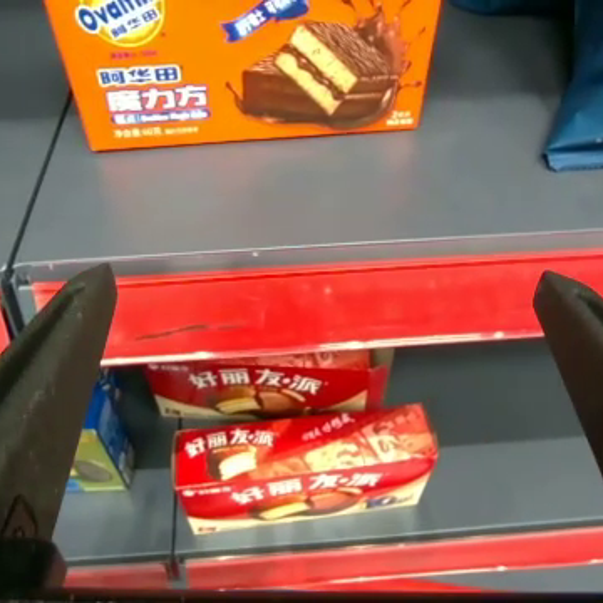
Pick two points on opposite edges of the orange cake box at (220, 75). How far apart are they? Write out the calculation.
Actual span ~ 17.9 cm
Opposite edges: (67, 75), (427, 75)
Span in the image = 427 - 67 = 360 px
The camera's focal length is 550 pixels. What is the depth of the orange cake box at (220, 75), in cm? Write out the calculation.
Distance from the camera = focal length * actual span / span in the image = 550 * 17.9 / 360 = 27.3 cm
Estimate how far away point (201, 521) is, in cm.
56.1
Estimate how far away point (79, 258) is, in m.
0.24
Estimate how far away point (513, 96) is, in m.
0.33
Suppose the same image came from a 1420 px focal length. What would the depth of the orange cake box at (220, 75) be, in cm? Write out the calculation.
Distance from the camera = focal length * actual span / span in the image = 1420 * 17.9 / 360 = 70.6 cm
